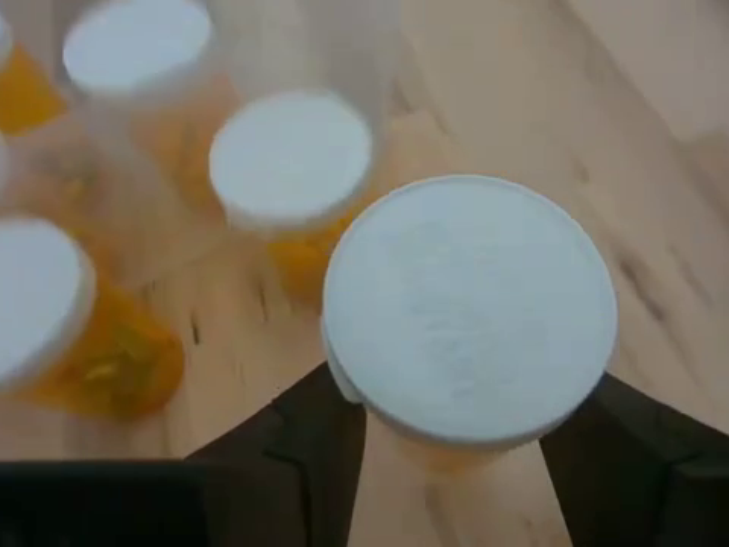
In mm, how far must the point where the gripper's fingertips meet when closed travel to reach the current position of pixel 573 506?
38

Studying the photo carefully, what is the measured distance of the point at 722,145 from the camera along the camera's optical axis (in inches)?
7.85

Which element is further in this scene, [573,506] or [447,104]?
[447,104]

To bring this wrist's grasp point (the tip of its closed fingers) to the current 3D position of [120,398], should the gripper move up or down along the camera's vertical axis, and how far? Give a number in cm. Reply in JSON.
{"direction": "down", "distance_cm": 2.2}

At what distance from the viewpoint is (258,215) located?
0.129m

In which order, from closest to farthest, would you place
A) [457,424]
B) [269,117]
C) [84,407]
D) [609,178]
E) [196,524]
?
[196,524] < [457,424] < [269,117] < [84,407] < [609,178]

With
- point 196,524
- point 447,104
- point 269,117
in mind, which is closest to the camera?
point 196,524

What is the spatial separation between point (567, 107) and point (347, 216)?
0.142 metres

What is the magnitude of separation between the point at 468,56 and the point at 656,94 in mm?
89

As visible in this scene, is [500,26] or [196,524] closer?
[196,524]

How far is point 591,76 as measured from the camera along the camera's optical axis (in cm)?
22.4

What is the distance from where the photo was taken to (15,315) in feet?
0.445

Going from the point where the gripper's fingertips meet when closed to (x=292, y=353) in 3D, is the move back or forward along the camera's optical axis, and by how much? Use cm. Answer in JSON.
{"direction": "forward", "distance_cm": 7.1}

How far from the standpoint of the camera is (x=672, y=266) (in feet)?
0.584

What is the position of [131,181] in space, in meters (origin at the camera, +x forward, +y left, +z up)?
(0.223, 0.101, 0.040)

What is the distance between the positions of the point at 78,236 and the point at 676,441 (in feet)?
0.731

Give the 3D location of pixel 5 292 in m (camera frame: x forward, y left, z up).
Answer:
(0.139, 0.096, -0.005)

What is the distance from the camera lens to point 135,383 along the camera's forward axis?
16.7 cm

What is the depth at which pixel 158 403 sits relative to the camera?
174 mm

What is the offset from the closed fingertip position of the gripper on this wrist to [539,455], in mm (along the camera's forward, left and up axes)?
(46, -38, -40)

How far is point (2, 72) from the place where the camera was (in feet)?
0.529

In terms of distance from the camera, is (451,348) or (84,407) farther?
(84,407)

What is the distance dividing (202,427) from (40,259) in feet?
0.237

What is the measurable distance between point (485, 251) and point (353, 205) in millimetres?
60

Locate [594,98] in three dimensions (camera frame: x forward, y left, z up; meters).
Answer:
(0.218, -0.106, 0.080)

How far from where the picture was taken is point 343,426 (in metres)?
0.078

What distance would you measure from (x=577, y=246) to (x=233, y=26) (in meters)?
0.246
